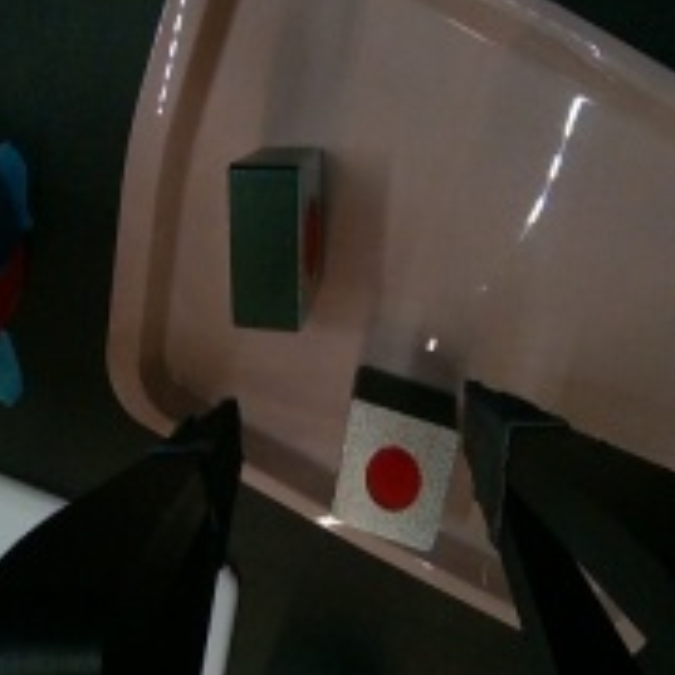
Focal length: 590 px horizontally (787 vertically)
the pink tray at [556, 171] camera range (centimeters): 20
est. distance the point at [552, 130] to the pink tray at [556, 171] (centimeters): 1
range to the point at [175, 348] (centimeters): 23
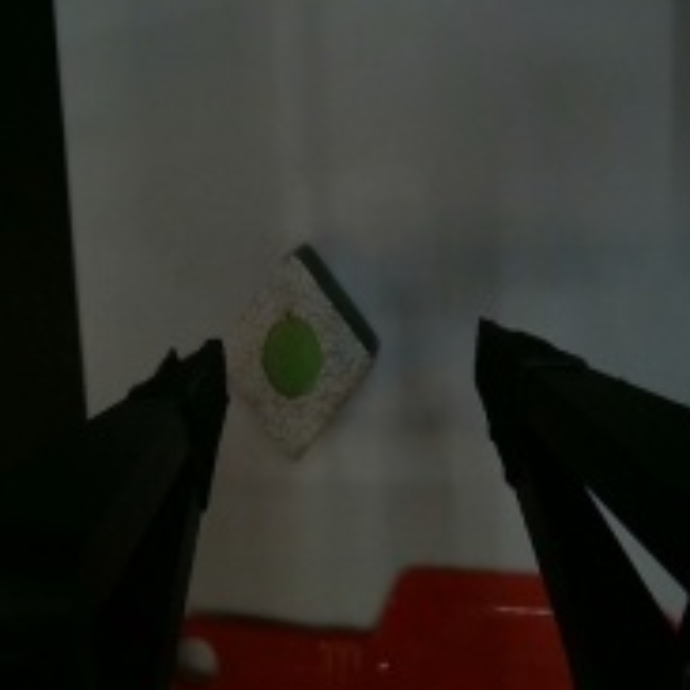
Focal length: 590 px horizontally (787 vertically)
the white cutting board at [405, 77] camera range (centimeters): 16
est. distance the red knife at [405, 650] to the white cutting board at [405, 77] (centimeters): 13
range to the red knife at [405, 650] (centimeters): 19
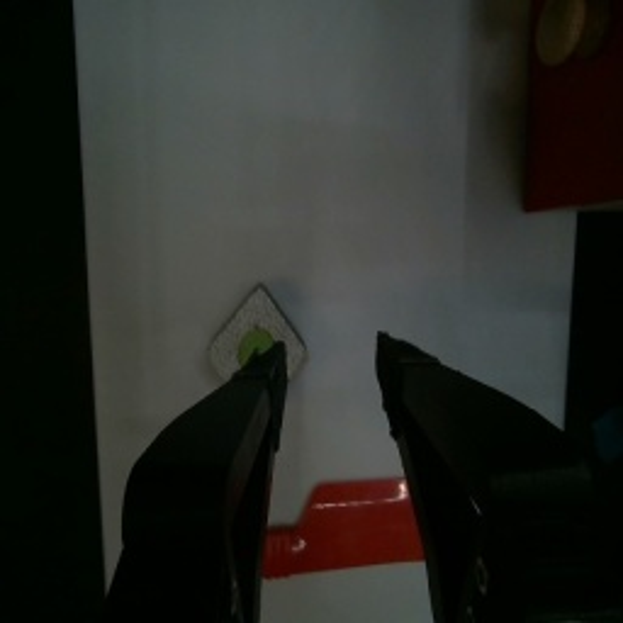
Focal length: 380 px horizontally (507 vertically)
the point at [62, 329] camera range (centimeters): 18
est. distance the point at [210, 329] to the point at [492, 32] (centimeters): 18
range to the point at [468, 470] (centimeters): 8
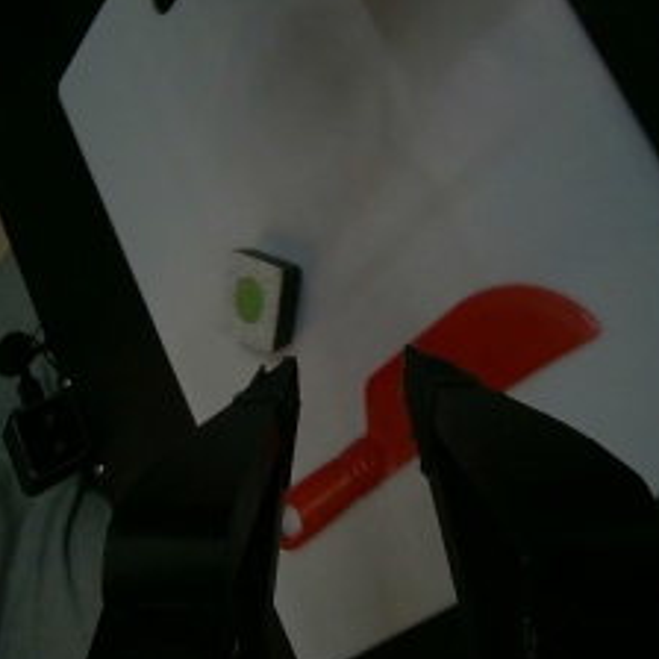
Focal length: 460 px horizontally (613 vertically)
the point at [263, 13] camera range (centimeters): 24
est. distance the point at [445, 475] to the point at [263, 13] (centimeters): 21
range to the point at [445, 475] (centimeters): 12
